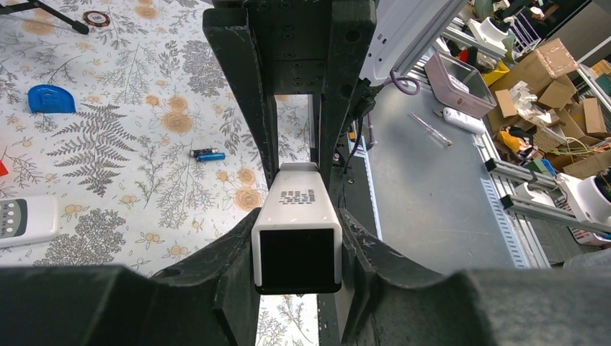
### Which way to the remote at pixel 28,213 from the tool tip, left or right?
left

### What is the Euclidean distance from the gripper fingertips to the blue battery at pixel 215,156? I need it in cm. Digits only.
36.7

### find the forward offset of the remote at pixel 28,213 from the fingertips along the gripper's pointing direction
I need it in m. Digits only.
0.104

